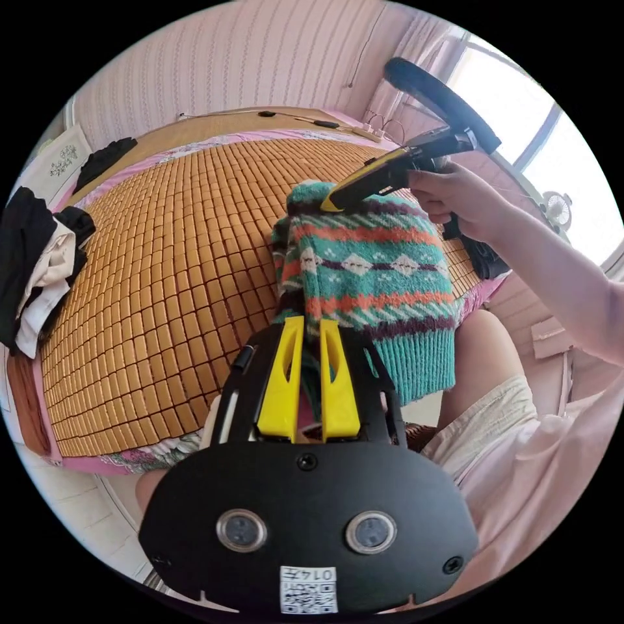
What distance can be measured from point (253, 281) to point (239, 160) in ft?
1.591

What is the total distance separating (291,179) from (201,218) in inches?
10.56

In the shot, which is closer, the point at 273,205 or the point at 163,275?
the point at 163,275

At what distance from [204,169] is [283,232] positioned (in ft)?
1.360

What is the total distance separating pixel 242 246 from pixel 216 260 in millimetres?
56

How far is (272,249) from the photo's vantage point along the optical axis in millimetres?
310

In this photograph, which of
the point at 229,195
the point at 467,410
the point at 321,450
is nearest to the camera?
the point at 321,450

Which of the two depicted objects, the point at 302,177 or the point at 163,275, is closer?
the point at 163,275

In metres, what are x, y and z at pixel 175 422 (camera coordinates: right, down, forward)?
(-0.194, 0.144, 0.184)

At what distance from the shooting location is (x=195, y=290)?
0.258m

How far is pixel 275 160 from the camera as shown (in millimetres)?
454

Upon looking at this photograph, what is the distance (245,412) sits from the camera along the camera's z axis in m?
0.064

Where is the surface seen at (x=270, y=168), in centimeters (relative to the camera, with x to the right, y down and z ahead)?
(-13.3, -45.3, 43.1)

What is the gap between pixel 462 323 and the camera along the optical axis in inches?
15.65

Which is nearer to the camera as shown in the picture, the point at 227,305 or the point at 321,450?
the point at 321,450

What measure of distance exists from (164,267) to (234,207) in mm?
201

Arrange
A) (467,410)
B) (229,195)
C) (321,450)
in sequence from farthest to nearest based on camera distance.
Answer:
(229,195)
(467,410)
(321,450)

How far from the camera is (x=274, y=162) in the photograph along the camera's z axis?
44.8 centimetres

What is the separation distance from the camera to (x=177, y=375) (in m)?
0.209

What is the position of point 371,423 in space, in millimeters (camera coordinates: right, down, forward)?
(22, 41, 62)

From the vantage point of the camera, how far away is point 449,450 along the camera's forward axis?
0.677ft

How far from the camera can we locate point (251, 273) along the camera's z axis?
0.949 feet

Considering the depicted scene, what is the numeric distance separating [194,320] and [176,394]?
4.45 inches
